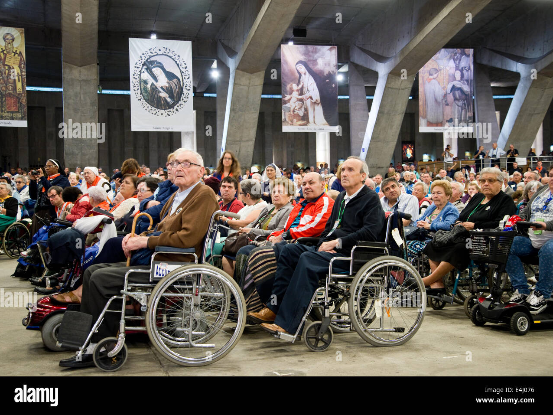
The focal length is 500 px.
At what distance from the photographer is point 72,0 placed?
37.2 ft

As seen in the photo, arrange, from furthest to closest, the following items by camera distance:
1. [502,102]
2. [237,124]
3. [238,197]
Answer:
[502,102] → [237,124] → [238,197]

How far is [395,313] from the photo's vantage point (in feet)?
14.2

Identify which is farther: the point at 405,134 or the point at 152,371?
the point at 405,134

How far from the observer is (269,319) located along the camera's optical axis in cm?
343

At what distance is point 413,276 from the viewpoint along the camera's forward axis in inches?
131

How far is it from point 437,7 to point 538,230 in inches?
428

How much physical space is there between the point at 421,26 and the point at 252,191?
10.7 meters

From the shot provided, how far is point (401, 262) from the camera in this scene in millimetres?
3283

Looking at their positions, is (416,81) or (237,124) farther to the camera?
(416,81)

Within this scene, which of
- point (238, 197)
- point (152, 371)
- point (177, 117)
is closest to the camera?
point (152, 371)

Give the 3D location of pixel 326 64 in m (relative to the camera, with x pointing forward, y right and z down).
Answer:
(14.22, 1.42, -4.09)

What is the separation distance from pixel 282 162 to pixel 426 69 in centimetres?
1183

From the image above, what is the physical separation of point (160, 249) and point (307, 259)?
0.98 metres

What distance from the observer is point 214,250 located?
4.49 meters

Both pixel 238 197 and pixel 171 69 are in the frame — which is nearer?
pixel 238 197

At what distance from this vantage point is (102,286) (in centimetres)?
284

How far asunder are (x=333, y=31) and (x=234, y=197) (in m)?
13.4

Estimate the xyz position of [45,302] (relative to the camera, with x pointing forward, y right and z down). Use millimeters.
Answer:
(3347, -1561, 644)

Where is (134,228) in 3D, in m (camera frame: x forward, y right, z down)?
(3.12, -0.89, 0.13)

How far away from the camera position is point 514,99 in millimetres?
17365

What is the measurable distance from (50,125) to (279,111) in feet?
36.0

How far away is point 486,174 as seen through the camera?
424 cm
